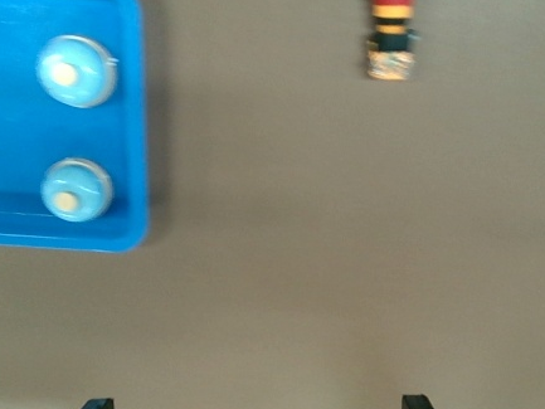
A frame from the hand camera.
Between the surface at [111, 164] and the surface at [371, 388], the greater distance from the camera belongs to the surface at [371, 388].
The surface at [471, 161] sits 49.6cm from the camera.
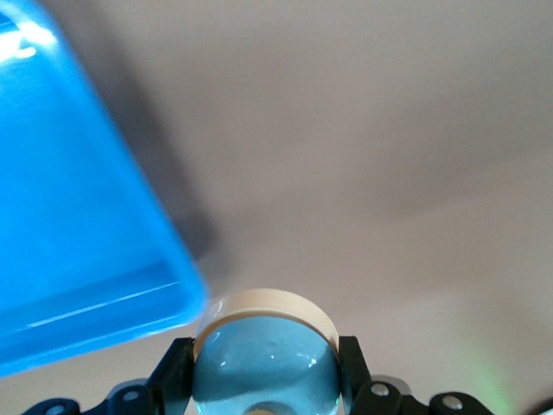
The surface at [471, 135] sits 27.5cm from the camera.
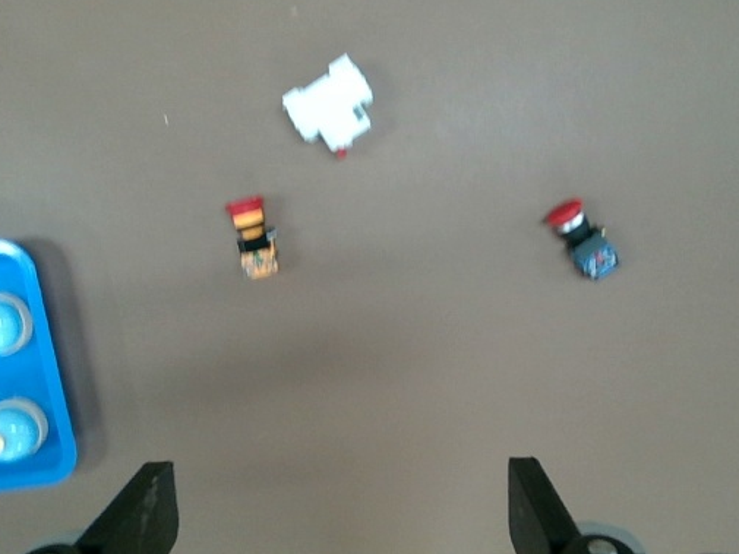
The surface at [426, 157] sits 56.5cm from the camera.
